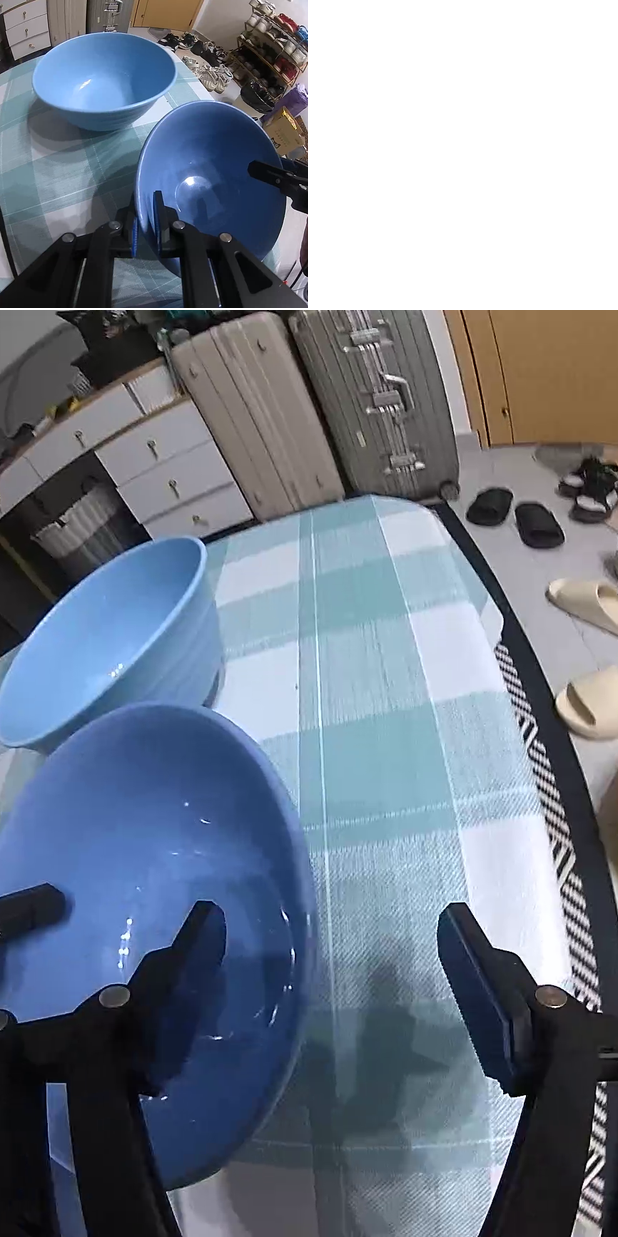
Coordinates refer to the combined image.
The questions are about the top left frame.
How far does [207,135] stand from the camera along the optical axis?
173 mm

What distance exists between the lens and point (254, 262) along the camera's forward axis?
1.74 inches

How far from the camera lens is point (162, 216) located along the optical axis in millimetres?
85

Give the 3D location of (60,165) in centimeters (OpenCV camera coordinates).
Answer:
(-11.6, 1.5, 16.4)

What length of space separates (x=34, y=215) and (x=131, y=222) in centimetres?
14.3

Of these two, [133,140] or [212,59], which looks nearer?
[133,140]

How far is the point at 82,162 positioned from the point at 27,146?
0.092 meters

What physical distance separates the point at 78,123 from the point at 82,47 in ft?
0.435

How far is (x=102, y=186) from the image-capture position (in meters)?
0.169

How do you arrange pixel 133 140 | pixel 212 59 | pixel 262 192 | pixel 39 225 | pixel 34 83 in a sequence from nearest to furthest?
pixel 34 83 → pixel 39 225 → pixel 262 192 → pixel 133 140 → pixel 212 59

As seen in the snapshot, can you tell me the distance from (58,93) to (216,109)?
0.653 ft

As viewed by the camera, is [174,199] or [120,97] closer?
[174,199]

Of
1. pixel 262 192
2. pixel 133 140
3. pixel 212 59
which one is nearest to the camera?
pixel 262 192

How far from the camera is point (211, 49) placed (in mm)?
1279

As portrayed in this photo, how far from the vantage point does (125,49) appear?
0.191 m

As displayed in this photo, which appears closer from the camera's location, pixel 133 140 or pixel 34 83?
pixel 34 83

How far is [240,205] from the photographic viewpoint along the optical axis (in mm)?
163

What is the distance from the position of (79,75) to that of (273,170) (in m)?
0.281

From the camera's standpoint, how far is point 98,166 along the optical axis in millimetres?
177

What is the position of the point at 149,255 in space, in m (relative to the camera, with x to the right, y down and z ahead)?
(-0.003, 0.119, 0.148)

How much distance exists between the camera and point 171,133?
145 mm

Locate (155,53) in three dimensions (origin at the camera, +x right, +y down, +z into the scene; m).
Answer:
(0.004, -0.140, 0.177)

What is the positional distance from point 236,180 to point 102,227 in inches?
6.77
